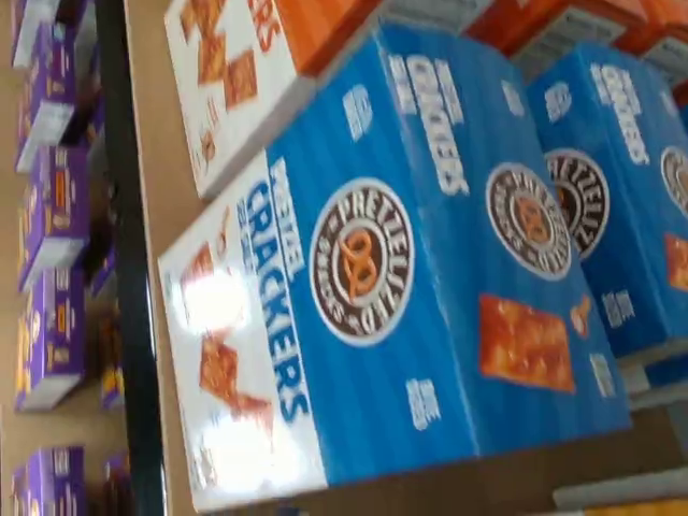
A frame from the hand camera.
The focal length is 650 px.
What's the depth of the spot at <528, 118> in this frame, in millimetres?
244 millimetres
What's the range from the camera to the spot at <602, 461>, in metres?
0.517 metres
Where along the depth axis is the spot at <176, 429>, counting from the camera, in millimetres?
345 millimetres
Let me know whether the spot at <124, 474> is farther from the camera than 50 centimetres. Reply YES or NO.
YES
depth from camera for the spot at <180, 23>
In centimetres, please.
42.3 centimetres
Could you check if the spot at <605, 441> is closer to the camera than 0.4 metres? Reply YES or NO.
NO
